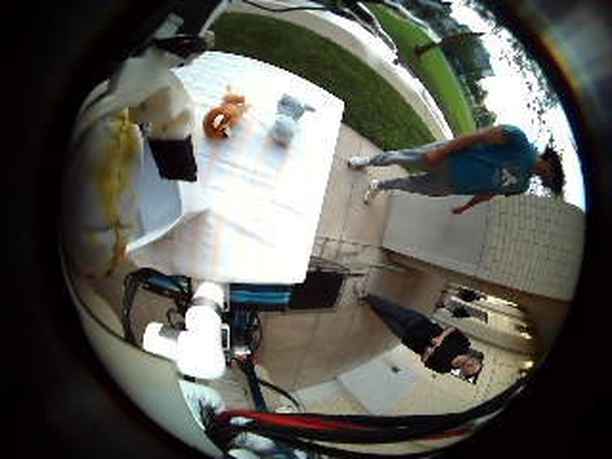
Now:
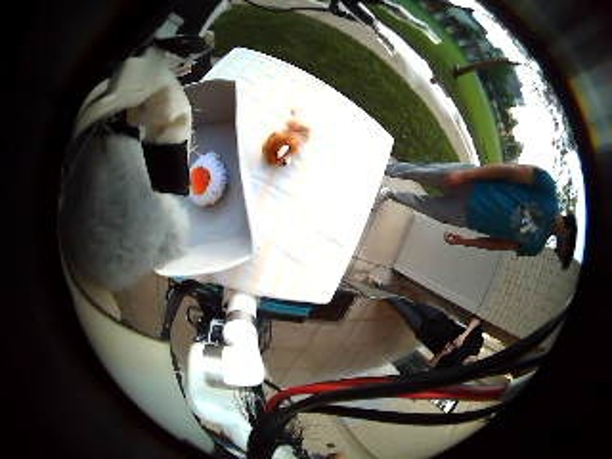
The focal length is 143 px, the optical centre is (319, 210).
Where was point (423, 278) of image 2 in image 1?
[413, 251]
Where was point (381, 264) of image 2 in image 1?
[369, 245]
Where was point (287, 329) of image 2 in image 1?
[285, 326]
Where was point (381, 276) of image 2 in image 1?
[370, 255]
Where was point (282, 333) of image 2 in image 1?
[281, 331]
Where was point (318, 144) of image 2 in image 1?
[259, 114]
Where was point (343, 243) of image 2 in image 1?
[301, 211]
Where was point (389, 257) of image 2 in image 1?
[374, 236]
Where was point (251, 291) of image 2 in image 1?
[213, 277]
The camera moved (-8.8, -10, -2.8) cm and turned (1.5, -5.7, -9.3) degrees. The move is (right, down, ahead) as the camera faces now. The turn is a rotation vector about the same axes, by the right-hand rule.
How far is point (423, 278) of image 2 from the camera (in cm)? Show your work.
Same point in image 1: (413, 251)
Lens distortion: too large to triangulate
Estimated depth ≈ 127.6 cm
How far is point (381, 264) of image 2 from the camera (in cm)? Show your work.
Same point in image 1: (369, 245)
Lens distortion: small
Without the rotation = (369, 245) rotated by (-1.5, 5.7, 9.3) degrees = (379, 260)
Disparity in y = 260 - 264 = -4 px, too small to triangulate
Estimated depth ≈ 159.7 cm
